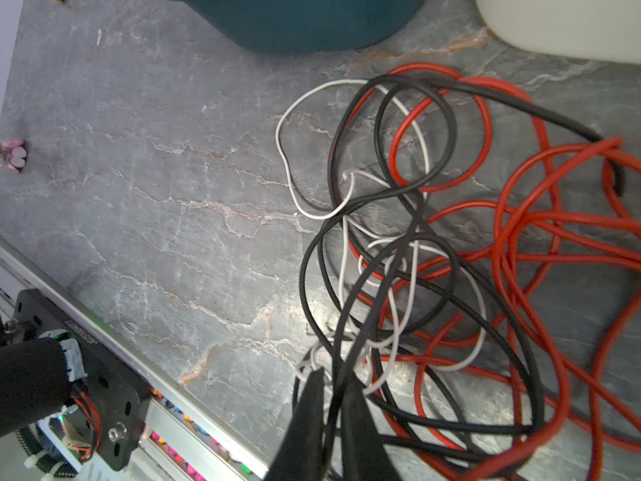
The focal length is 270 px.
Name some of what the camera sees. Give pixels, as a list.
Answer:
- cables (442,249)

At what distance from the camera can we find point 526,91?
0.409 feet

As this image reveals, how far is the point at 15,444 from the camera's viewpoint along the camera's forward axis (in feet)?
0.993

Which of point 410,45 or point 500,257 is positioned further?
point 410,45

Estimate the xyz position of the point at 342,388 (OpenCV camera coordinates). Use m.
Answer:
(0.007, 0.043, 0.084)

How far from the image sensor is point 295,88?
176 millimetres

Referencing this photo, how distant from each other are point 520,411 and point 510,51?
0.525 ft

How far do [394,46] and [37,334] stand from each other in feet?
1.287

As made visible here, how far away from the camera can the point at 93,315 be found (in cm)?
26.3

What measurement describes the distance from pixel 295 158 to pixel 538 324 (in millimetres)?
150

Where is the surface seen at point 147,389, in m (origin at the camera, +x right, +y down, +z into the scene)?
(-0.139, 0.112, 0.227)

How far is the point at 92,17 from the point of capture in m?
0.266

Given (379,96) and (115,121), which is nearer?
(379,96)

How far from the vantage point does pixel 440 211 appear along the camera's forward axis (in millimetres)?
133

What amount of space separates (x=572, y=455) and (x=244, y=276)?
19.3cm

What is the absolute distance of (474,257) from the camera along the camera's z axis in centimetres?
12.8

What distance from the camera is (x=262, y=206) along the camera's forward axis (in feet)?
0.610
